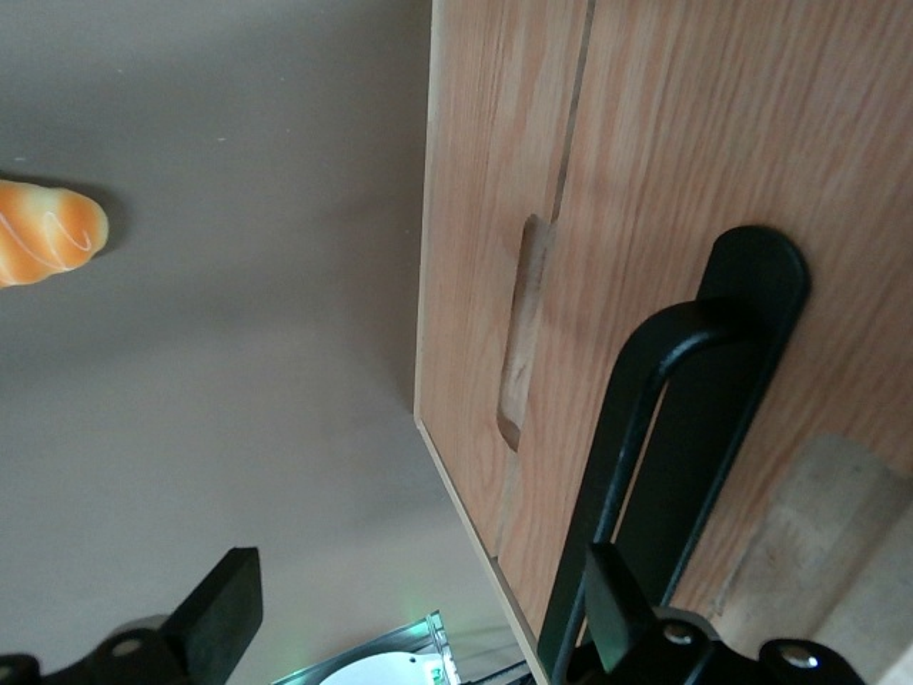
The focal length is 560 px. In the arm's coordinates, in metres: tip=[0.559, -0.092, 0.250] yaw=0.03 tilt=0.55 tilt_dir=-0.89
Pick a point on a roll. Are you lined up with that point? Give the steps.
Roll: at (52, 236)
Where the gripper would land: (302, 229)
Error right in the picture ≈ -0.126 m
Error up in the picture ≈ 0.026 m
Picture right, in the arm's axes = (cos(yaw), sin(yaw)) = (cos(0.03), sin(0.03)) = (1.000, 0.030)
Picture up, in the arm's axes = (-sin(yaw), cos(yaw)) = (-0.030, 1.000)
Move = error right · picture right + error up · picture up = -0.126 · (1.000, 0.030) + 0.026 · (-0.030, 1.000) = (-0.127, 0.022) m
Target = tip + move = (0.559, -0.092) + (-0.127, 0.022) = (0.432, -0.070) m
Distance to move = √((-0.127)² + 0.022²) = 0.129 m
Lined up (within 0.02 m)? 0.129 ≥ 0.02, so no
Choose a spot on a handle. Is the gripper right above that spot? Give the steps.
Handle: at (669, 427)
Where the gripper would land: (302, 229)
Error right in the picture ≈ 0.081 m
Error up in the picture ≈ 0.018 m, ignoring height (the point only appears below the landing spot because of the viewpoint)
Picture right, in the arm's axes = (cos(yaw), sin(yaw)) = (cos(0.03), sin(0.03)) = (1.000, 0.030)
Picture up, in the arm's axes = (-sin(yaw), cos(yaw)) = (-0.030, 1.000)
Move = error right · picture right + error up · picture up = 0.081 · (1.000, 0.030) + 0.018 · (-0.030, 1.000) = (0.080, 0.020) m
Target = tip + move = (0.559, -0.092) + (0.080, 0.020) = (0.639, -0.072) m
Distance to move = √(0.080² + 0.020²) = 0.082 m
Lined up (within 0.02 m)? 0.082 ≥ 0.02, so no
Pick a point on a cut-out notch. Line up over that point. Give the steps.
Cut-out notch: at (519, 330)
Where the gripper would land: (302, 229)
Error right in the picture ≈ 0.083 m
Error up in the picture ≈ -0.009 m
Picture right, in the arm's axes = (cos(yaw), sin(yaw)) = (cos(0.03), sin(0.03)) = (1.000, 0.030)
Picture up, in the arm's axes = (-sin(yaw), cos(yaw)) = (-0.030, 1.000)
Move = error right · picture right + error up · picture up = 0.083 · (1.000, 0.030) + (-0.009) · (-0.030, 1.000) = (0.083, -0.007) m
Target = tip + move = (0.559, -0.092) + (0.083, -0.007) = (0.642, -0.099) m
Distance to move = √(0.083² + (-0.007)²) = 0.083 m
Lined up before moving (within 0.02 m)? 0.083 ≥ 0.02, so no
